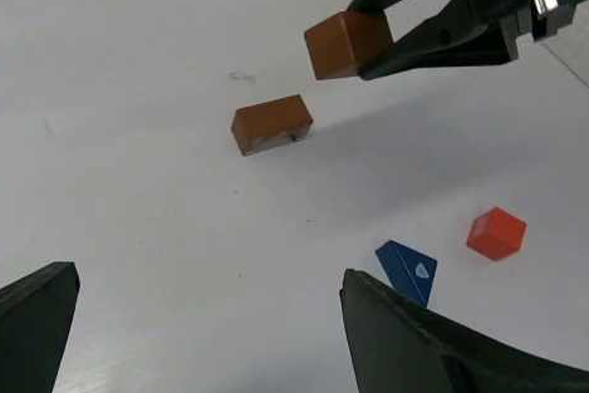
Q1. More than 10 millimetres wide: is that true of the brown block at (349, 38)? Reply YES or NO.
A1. YES.

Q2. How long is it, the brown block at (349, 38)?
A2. Around 49 millimetres.

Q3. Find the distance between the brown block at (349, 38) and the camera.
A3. Around 273 millimetres.

